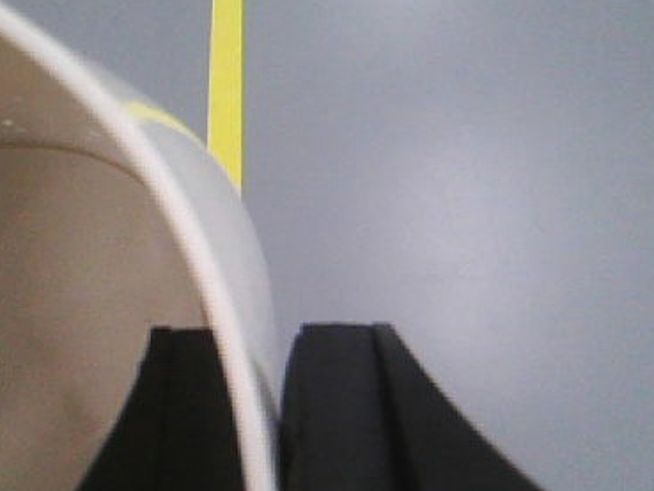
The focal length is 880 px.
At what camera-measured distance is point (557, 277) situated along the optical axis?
122.8 cm

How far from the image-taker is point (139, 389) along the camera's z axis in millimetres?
104

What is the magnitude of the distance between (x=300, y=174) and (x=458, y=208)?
0.238 metres

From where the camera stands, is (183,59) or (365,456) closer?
(365,456)

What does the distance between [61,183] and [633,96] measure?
133.8 cm

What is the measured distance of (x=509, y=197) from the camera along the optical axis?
4.249 feet

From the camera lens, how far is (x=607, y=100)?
1.393 meters

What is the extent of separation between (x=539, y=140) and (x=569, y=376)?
1.240ft

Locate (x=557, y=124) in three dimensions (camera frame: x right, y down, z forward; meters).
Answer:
(0.354, -0.187, 1.365)

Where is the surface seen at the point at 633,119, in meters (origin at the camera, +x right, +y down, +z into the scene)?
(0.470, -0.195, 1.371)

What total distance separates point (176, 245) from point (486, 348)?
40.30 inches

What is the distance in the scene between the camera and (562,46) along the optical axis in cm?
145.3

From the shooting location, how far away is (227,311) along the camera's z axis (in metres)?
0.100

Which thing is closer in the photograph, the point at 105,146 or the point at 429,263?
the point at 105,146

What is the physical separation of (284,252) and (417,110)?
0.331 metres

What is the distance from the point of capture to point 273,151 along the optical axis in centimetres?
134.3

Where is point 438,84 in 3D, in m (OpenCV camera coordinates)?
(0.182, -0.262, 1.414)

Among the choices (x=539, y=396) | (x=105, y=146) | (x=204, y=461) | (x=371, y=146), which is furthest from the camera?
(x=371, y=146)

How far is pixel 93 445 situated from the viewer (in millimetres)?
195

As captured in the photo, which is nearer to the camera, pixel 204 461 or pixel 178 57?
pixel 204 461

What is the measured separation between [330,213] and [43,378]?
109.1 cm

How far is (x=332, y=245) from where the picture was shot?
1.254m

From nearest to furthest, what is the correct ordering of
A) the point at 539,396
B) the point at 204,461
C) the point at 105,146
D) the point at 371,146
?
the point at 204,461, the point at 105,146, the point at 539,396, the point at 371,146
